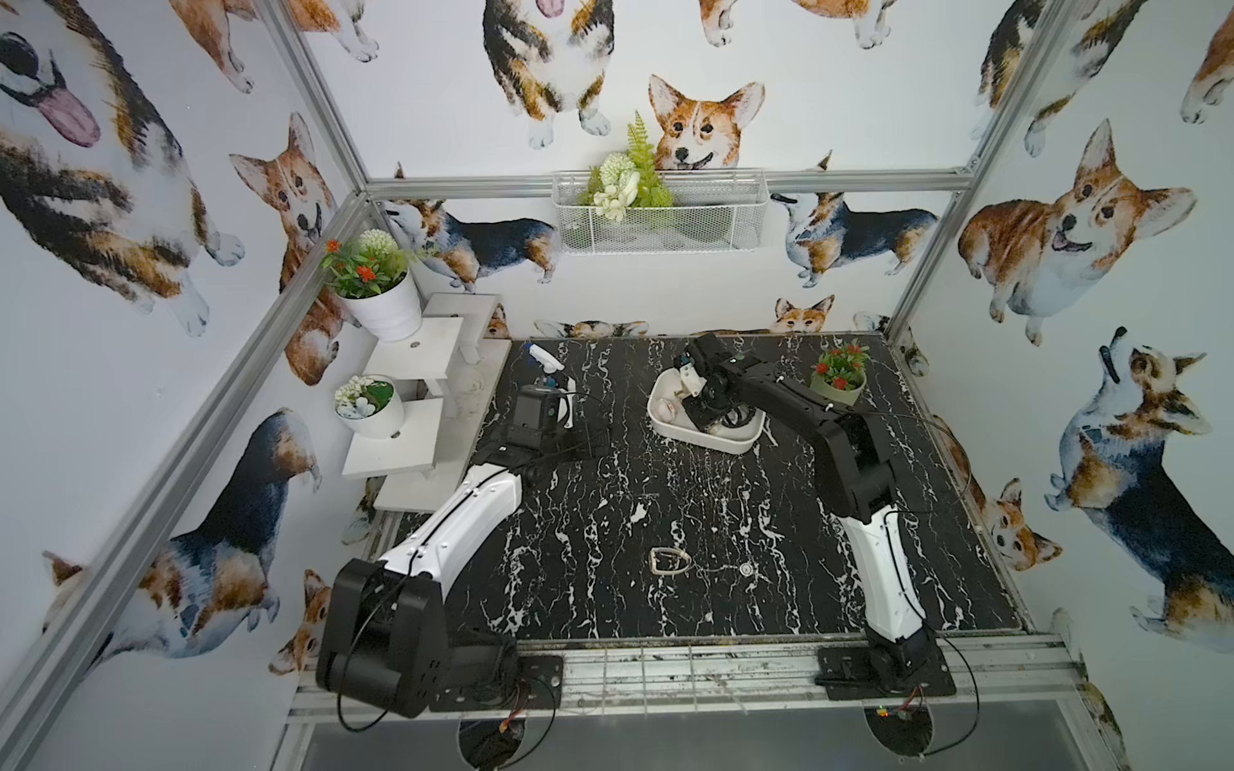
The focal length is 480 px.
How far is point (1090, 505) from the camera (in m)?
0.738
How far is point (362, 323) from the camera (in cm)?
89.4
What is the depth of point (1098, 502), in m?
0.724
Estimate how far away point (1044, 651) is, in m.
0.790
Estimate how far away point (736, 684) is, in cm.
75.4
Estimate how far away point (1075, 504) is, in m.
0.766
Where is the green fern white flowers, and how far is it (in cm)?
(625, 182), 79.9 cm
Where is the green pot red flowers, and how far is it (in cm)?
(839, 375), 100.9 cm
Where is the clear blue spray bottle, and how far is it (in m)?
(536, 354), 0.969 m
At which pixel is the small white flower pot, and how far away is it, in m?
(372, 406), 0.808 m
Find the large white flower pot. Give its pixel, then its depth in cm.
(369, 274), 81.9 cm
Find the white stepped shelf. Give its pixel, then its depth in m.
(413, 466), 0.828 m
